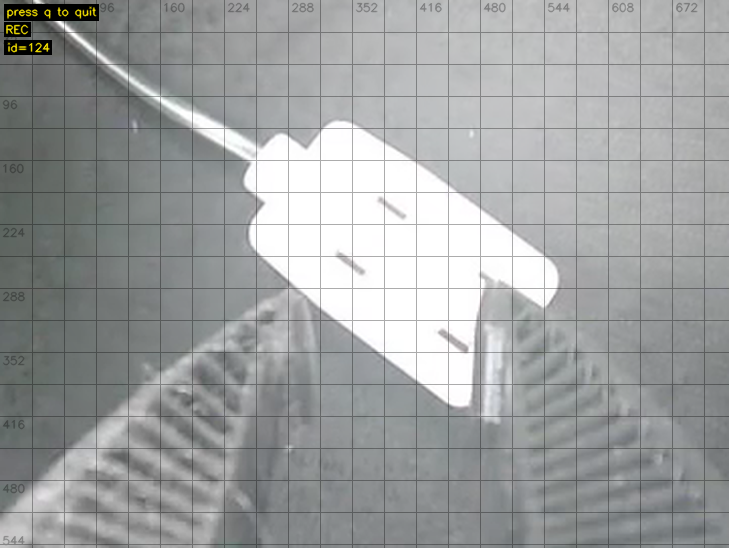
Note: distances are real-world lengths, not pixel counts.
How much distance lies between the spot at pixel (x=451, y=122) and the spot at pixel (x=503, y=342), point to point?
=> approx. 6.9 centimeters
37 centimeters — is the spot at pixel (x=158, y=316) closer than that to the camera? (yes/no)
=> yes
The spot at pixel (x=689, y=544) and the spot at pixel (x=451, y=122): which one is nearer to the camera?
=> the spot at pixel (x=689, y=544)
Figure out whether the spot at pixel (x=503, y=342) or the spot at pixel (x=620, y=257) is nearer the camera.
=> the spot at pixel (x=503, y=342)
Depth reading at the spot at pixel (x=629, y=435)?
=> approx. 10.2 centimeters
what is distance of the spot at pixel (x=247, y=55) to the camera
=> approx. 17.8 centimeters
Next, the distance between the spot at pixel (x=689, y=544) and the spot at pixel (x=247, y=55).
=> approx. 12.5 centimeters
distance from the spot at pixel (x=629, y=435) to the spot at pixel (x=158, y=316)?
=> approx. 10.0 centimeters
